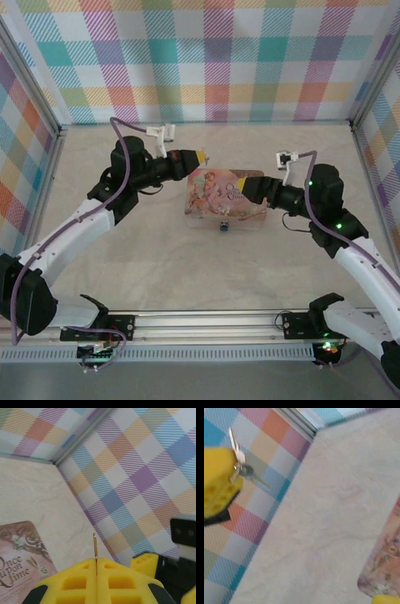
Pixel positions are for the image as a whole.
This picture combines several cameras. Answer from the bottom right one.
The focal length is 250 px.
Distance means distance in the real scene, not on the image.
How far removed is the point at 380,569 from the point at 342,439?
1.626 ft

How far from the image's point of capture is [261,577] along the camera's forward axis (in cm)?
66.8

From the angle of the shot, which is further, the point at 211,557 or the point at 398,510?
the point at 211,557

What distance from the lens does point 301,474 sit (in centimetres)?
80.4

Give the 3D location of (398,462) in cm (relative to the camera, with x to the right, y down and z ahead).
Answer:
(19.6, -8.9, 52.4)

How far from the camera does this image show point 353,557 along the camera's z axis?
0.476 metres

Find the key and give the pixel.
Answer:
(247, 472)

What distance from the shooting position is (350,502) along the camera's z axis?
22.27 inches

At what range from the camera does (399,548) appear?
320 millimetres

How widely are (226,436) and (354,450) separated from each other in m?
0.399

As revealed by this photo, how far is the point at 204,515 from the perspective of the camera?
0.199 meters

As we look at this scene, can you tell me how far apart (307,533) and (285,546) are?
8.3cm

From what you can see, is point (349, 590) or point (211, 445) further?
point (211, 445)

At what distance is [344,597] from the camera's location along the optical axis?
17.44 inches

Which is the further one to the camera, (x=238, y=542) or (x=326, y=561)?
(x=238, y=542)

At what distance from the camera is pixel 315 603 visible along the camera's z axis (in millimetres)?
483

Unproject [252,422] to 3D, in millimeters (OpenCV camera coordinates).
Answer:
(-166, -278, 820)

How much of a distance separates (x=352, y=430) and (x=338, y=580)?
0.437 meters
